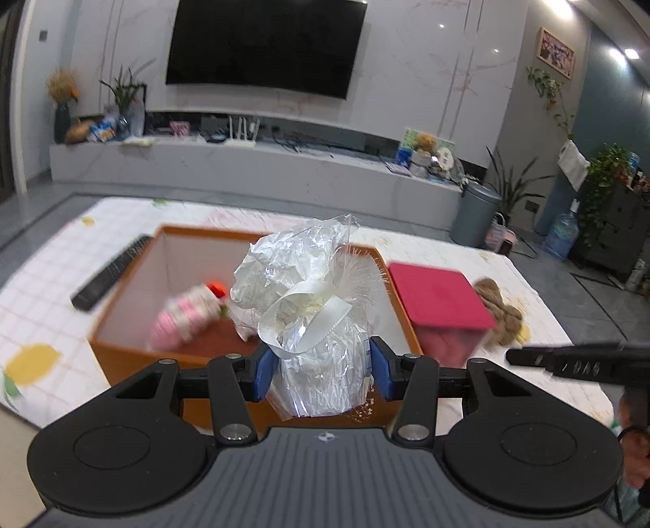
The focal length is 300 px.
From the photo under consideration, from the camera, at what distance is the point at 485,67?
1.48m

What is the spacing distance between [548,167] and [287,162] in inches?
81.47

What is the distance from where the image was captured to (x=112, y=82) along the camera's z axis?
1.39 metres

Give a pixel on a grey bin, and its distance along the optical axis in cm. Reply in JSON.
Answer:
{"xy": [475, 215], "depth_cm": 164.8}

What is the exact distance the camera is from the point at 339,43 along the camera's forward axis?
4.482 feet

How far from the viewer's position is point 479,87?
1.57 m

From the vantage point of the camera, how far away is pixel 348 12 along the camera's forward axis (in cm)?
124.6

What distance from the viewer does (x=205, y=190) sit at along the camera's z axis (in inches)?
67.26

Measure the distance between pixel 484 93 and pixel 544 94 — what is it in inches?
23.82

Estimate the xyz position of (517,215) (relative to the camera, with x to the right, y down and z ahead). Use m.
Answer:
(1.604, -0.487, 2.137)

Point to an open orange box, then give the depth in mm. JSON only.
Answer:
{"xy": [134, 358], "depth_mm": 198}

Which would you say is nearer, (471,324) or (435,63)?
(471,324)

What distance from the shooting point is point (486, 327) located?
0.29 meters

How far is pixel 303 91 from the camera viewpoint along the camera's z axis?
1.54 m

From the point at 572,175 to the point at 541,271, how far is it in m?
0.95

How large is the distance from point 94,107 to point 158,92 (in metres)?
0.57

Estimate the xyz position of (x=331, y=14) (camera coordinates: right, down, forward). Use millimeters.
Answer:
(40, -1461, 1252)

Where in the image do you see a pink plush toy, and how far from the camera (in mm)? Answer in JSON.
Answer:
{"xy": [183, 321], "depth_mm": 291}

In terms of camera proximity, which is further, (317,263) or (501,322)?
(501,322)

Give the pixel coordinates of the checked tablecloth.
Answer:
(37,293)

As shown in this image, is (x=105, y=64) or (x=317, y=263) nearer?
(x=317, y=263)

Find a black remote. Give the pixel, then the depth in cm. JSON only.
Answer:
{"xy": [110, 272], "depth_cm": 38.6}
